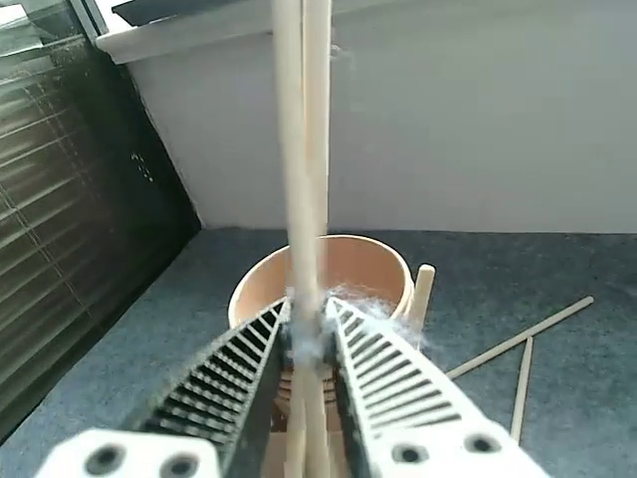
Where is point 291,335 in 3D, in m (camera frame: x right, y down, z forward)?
(-0.005, 0.028, 0.125)

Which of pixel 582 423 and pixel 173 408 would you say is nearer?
pixel 173 408

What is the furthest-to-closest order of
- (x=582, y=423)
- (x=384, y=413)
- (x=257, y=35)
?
(x=257, y=35) > (x=582, y=423) > (x=384, y=413)

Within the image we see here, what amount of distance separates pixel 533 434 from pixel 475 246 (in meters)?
0.209

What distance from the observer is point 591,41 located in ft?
1.189

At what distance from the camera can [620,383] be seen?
32.7 cm

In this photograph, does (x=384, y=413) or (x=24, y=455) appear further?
(x=24, y=455)

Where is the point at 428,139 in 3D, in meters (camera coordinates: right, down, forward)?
(0.120, -0.095, 0.459)

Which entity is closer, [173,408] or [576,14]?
[173,408]

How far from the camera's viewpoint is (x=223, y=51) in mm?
472

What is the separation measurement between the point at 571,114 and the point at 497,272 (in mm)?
156

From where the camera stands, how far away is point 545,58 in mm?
381

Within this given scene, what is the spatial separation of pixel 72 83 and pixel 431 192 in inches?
15.82

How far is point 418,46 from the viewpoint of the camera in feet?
1.340

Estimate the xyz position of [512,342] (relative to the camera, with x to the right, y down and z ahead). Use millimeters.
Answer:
(164, 88, 370)

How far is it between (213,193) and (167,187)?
0.062 metres

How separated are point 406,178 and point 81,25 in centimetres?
38.2

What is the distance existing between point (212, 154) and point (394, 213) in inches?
9.31

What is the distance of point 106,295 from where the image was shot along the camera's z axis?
53.2 cm

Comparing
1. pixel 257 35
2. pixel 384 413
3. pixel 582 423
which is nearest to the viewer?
pixel 384 413

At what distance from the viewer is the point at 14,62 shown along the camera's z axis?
440 millimetres

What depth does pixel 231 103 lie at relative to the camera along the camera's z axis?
0.511 m

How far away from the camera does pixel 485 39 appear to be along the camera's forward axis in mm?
387
